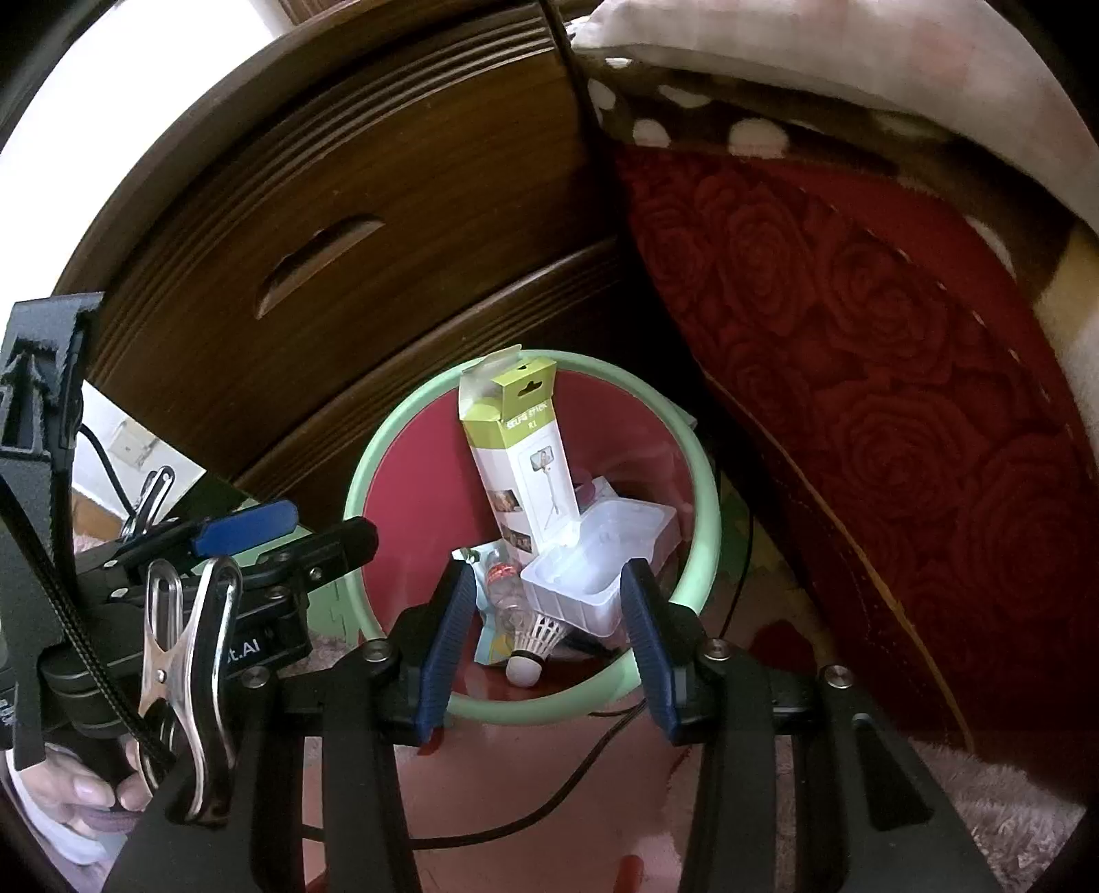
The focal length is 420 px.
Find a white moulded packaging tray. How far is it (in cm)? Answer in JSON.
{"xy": [570, 581], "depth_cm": 28.6}
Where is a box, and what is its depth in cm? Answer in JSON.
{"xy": [505, 395], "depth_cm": 25.7}
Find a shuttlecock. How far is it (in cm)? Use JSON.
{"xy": [540, 634], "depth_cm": 30.7}
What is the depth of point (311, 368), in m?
0.259
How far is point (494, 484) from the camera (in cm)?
29.2
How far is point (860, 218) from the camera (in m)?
0.100
